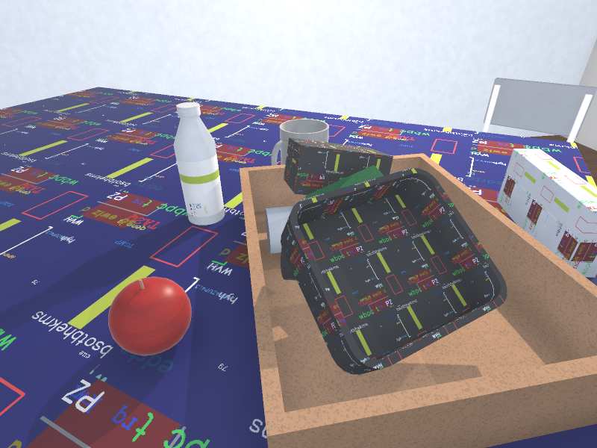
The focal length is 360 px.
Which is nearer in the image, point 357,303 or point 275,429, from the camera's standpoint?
point 275,429

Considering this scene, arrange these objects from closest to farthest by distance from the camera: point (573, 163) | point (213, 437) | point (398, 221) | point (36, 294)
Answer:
point (213, 437), point (398, 221), point (36, 294), point (573, 163)

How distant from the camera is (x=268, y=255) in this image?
0.48 m

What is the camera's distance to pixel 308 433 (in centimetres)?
21.7

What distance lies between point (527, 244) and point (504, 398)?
194 mm

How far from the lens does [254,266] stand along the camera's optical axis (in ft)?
1.12

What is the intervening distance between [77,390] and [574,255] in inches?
21.40

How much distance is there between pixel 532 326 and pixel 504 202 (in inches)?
10.39

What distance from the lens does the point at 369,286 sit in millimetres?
330

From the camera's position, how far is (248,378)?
32.6 cm

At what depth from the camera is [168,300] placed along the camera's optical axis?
32.6 centimetres

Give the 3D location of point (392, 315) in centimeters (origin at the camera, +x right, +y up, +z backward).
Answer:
(8.5, -8.2, -32.2)

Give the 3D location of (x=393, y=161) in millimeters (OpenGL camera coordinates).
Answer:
(152, 100, -571)

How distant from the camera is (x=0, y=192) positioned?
25.56 inches

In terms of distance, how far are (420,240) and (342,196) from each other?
4.04 inches

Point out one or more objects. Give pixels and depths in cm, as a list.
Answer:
- tray (388, 268): 34.3 cm
- box (552, 207): 45.7 cm
- bottle (198, 167): 49.8 cm

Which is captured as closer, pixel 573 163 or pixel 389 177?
pixel 389 177

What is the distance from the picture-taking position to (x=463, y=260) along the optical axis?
0.35m
